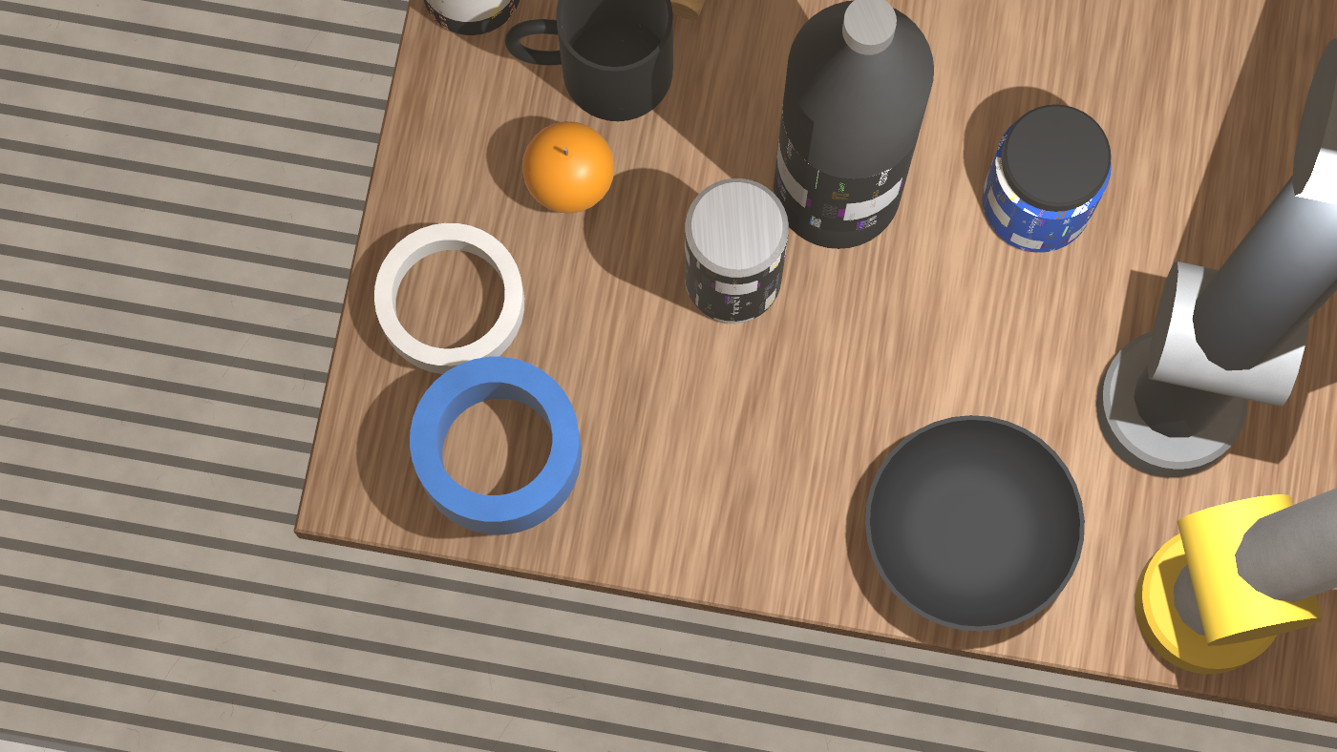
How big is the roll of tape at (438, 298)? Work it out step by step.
Real size ≈ 9.9 cm
Opposite edges: (378, 318), (519, 273)
Size in the image = √((519 - 378)² + (318 - 273)²) = 148 px
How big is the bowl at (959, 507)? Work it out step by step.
Real size ≈ 14.3 cm
Opposite edges: (897, 445), (1052, 601)
Size in the image = √((1052 - 897)² + (601 - 445)²) = 220 px
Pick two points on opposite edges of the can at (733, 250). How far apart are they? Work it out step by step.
Real size ≈ 6.4 cm
Opposite edges: (685, 250), (785, 250)
Size in the image = 785 - 685 = 100 px
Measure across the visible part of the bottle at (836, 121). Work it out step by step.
Real size ≈ 8.6 cm
Opposite edges: (781, 115), (918, 131)
Size in the image = √((918 - 781)² + (131 - 115)²) = 138 px
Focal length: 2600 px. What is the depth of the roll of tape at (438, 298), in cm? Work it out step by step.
Distance from the camera = focal length · real size / size in the image = 2600 · 9.9 / 148 = 173.9 cm
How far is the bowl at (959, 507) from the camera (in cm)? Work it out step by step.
Distance from the camera = focal length · real size / size in the image = 2600 · 14.3 / 220 = 169.0 cm
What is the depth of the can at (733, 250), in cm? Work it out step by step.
Distance from the camera = focal length · real size / size in the image = 2600 · 6.4 / 100 = 166.4 cm
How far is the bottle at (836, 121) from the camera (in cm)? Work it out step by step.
Distance from the camera = focal length · real size / size in the image = 2600 · 8.6 / 138 = 162.0 cm
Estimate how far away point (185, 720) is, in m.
2.328
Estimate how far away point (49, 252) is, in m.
2.432
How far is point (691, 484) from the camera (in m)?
1.735
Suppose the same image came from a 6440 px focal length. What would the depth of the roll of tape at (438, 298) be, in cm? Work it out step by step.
Distance from the camera = focal length · real size / size in the image = 6440 · 9.9 / 148 = 430.8 cm
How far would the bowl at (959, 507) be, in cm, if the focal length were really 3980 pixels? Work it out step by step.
Distance from the camera = focal length · real size / size in the image = 3980 · 14.3 / 220 = 258.7 cm
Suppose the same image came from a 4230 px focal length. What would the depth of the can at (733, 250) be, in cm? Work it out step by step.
Distance from the camera = focal length · real size / size in the image = 4230 · 6.4 / 100 = 270.7 cm
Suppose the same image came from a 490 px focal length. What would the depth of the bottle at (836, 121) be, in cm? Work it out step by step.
Distance from the camera = focal length · real size / size in the image = 490 · 8.6 / 138 = 30.5 cm
